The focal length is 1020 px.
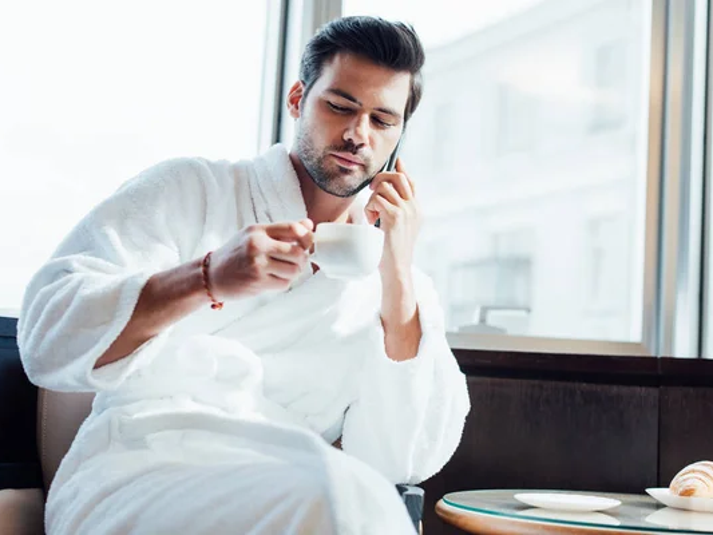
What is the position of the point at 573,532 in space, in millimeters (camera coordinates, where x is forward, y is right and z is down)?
(1586, 339, 415)

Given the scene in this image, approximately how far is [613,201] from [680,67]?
0.37m

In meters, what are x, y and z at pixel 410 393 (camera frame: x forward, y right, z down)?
(1.73, 0.09, 0.21)

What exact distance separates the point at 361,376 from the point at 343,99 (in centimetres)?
49

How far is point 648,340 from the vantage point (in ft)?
8.11

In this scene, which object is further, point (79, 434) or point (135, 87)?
point (135, 87)

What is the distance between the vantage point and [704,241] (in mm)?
2506

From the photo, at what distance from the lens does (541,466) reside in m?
2.45

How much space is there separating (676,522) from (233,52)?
172cm

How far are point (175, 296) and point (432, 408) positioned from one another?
580 millimetres

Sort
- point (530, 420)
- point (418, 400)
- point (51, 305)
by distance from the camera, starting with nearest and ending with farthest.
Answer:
point (51, 305) < point (418, 400) < point (530, 420)

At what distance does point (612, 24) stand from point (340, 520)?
1871 millimetres

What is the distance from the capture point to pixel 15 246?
220cm

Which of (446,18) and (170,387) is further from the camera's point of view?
(446,18)

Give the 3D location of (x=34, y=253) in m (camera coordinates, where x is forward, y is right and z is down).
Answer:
(2.24, -0.71, -0.03)

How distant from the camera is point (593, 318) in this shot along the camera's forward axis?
102 inches

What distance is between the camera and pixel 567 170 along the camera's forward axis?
262 centimetres

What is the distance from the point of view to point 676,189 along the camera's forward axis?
2478mm

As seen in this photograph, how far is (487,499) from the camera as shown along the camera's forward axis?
1.91 meters

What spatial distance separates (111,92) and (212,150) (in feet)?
1.17

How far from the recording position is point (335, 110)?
1794 millimetres

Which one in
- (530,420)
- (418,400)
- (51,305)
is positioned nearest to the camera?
(51,305)

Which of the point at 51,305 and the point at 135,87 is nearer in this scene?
the point at 51,305
